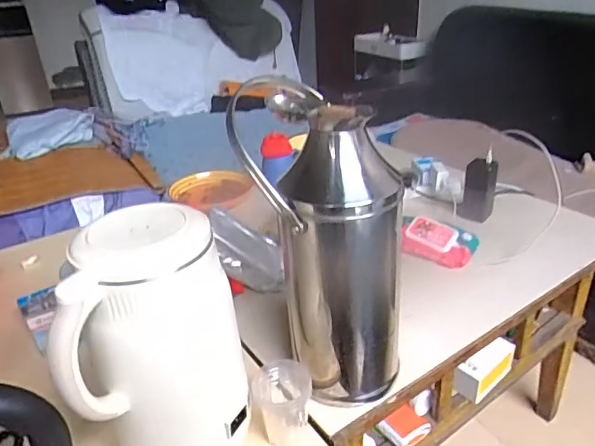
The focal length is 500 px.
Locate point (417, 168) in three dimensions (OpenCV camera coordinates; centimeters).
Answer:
(30.0, -13.7, 123.5)

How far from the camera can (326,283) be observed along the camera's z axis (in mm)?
606

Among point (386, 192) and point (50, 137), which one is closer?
point (386, 192)

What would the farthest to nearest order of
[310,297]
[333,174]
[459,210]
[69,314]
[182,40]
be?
[182,40]
[459,210]
[310,297]
[333,174]
[69,314]

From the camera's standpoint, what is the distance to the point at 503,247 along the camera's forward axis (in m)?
1.097

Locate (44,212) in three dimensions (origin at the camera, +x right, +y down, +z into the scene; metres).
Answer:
(-0.724, -0.029, 1.479)

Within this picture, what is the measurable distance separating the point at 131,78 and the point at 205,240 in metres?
1.785

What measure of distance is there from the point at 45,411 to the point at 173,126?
1.615 m

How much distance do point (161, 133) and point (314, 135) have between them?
150.3cm

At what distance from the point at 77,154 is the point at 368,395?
1.458 metres

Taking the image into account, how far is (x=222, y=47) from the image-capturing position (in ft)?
7.409

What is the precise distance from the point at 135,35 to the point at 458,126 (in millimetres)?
1405

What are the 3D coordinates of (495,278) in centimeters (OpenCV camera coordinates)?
(36.2, 10.1, 89.3)

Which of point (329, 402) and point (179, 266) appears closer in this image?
point (179, 266)

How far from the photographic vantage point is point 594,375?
1438mm

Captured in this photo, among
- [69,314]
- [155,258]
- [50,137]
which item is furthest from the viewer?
[50,137]

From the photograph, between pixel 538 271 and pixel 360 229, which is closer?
pixel 360 229

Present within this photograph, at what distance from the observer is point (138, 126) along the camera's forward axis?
2027mm

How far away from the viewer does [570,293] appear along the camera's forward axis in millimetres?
1056

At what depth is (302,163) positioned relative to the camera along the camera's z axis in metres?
0.558

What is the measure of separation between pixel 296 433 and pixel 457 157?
1.859 m

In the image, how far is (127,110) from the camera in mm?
2086

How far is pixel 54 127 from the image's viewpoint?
180.7 cm
